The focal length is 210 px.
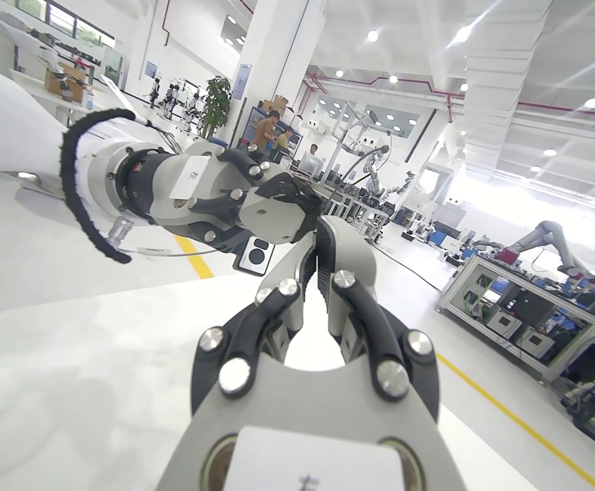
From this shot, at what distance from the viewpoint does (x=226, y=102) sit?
15.832 feet

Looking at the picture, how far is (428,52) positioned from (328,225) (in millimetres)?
5909

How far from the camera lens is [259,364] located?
0.200ft

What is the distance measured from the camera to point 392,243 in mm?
5419

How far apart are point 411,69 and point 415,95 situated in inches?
26.37

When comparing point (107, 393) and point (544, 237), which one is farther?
point (544, 237)

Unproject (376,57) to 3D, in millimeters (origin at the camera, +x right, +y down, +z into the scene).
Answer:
(1505, -4230, 5093)

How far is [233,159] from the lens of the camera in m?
0.148

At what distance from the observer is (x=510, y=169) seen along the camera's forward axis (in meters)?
5.569

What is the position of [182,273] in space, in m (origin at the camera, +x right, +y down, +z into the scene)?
(-0.919, 0.305, 1.431)

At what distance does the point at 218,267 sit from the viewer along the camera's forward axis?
5.362ft

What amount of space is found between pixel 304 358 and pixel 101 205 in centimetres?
39.9

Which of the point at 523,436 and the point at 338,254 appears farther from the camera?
the point at 523,436

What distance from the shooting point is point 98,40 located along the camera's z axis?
444.8cm

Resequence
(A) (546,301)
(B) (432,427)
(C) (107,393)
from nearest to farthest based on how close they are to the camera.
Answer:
(B) (432,427)
(C) (107,393)
(A) (546,301)

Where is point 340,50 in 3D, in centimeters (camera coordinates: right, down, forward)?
(66.6, -476.4, 552.6)

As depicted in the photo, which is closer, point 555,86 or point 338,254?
point 338,254

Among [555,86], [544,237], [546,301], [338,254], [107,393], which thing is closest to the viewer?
[338,254]

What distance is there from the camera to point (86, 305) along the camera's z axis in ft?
1.056

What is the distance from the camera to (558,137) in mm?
4405

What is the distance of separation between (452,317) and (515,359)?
720mm

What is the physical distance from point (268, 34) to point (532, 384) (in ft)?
22.097

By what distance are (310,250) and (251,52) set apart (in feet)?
19.127
